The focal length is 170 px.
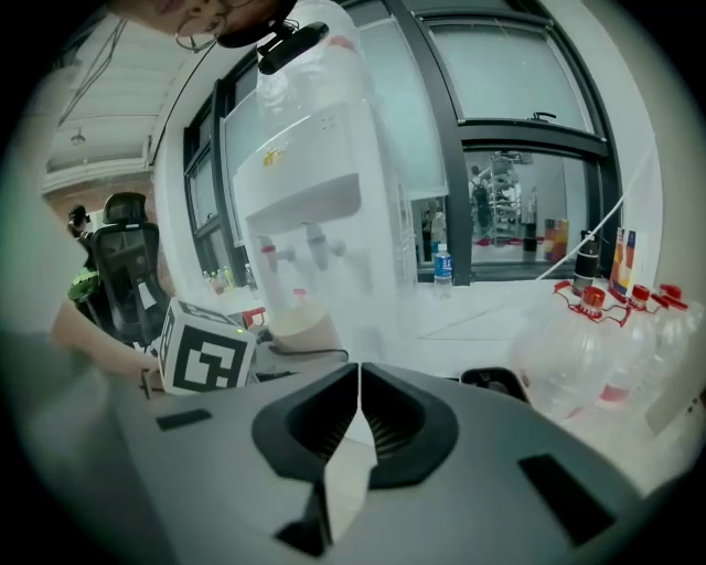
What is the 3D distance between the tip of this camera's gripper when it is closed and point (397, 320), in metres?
0.128

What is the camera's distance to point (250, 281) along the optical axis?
0.886 metres

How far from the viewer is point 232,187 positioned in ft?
3.594

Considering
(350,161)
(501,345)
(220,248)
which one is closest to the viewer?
(350,161)

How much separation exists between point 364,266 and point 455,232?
56.1 centimetres

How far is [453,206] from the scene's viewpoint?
22.78 inches

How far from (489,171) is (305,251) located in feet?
2.966

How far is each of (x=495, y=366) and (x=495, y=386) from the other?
6.6cm

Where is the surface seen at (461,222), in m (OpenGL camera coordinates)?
(0.414, 0.240, -0.584)

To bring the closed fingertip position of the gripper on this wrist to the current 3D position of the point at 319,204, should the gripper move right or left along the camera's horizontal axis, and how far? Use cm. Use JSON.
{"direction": "left", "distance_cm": 4.8}

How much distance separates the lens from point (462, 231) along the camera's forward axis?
59.3cm

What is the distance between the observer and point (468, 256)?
61.4 cm

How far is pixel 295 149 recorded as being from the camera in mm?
180

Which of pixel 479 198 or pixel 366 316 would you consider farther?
pixel 479 198

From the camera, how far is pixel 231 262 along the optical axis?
1.272 metres

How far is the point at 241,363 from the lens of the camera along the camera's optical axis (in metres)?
0.108

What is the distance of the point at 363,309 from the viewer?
0.264 metres

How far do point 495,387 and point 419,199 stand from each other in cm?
83.1

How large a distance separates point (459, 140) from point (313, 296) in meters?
0.759

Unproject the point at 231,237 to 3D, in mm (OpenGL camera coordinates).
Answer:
(-1106, 389, -1229)

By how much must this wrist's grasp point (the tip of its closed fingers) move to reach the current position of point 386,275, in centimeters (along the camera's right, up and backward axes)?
(4.2, 6.2, -9.6)

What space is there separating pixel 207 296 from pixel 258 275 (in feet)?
5.195

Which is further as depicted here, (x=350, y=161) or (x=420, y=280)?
(x=420, y=280)

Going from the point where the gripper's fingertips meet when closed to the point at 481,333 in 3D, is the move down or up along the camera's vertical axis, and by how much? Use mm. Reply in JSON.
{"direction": "down", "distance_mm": 103}

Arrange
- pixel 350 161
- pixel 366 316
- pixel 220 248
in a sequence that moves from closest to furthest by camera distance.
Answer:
pixel 350 161
pixel 366 316
pixel 220 248

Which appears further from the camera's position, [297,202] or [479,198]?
[479,198]

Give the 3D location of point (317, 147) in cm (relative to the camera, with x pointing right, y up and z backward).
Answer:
(-5.0, 16.7, -17.0)
